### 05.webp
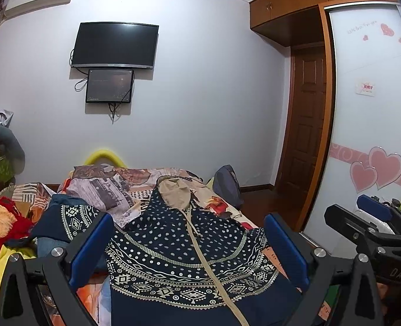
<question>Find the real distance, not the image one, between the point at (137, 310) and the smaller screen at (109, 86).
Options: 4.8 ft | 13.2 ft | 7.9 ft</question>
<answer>4.8 ft</answer>
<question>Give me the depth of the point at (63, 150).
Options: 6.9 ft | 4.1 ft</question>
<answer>4.1 ft</answer>
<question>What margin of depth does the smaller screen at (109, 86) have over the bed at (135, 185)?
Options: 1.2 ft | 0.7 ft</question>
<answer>1.2 ft</answer>
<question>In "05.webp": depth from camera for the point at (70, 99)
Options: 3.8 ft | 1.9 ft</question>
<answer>3.8 ft</answer>
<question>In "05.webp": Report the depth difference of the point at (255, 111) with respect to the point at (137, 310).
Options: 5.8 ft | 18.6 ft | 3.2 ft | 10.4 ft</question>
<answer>5.8 ft</answer>
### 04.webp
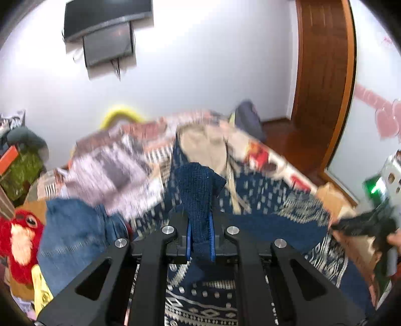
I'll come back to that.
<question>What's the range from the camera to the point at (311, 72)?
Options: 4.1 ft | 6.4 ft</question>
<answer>4.1 ft</answer>
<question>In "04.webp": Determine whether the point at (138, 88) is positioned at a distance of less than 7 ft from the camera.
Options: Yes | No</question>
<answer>Yes</answer>
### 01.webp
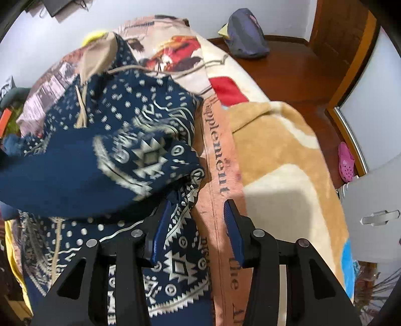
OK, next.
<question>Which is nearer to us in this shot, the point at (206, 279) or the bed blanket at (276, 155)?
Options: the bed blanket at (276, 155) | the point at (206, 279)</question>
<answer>the point at (206, 279)</answer>
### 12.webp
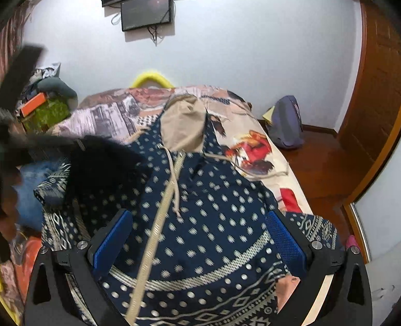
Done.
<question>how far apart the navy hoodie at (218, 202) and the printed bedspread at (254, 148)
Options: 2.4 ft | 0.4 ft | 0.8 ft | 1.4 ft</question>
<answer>0.8 ft</answer>
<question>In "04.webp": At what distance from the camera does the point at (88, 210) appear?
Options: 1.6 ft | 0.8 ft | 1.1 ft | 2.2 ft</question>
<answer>0.8 ft</answer>
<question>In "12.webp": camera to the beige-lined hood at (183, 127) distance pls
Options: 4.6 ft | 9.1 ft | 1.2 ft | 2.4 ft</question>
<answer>1.2 ft</answer>
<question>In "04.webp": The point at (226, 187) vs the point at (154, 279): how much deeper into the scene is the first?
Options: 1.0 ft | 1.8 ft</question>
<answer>1.0 ft</answer>
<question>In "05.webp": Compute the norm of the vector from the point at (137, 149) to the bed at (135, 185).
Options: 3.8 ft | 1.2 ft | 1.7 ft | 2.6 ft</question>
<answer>2.6 ft</answer>
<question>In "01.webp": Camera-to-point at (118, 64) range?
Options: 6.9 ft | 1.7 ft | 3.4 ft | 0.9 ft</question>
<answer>0.9 ft</answer>
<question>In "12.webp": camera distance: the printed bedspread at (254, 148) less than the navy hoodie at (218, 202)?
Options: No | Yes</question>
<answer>No</answer>
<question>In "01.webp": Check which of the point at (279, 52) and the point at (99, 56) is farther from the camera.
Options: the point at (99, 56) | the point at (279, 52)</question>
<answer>the point at (279, 52)</answer>
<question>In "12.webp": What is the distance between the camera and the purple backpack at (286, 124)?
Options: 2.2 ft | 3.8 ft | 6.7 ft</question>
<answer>3.8 ft</answer>
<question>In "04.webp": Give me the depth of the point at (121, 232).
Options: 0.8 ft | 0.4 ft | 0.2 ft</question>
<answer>0.8 ft</answer>
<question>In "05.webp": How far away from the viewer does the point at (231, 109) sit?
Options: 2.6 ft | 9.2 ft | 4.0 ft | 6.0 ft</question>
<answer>6.0 ft</answer>
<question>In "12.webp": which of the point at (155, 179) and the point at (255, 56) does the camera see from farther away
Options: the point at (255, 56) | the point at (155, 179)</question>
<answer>the point at (255, 56)</answer>
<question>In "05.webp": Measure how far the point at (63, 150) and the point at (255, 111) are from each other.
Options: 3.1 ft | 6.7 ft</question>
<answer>6.7 ft</answer>
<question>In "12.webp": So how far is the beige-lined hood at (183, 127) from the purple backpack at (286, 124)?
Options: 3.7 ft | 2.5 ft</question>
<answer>3.7 ft</answer>
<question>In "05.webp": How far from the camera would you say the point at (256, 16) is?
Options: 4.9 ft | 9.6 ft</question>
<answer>4.9 ft</answer>
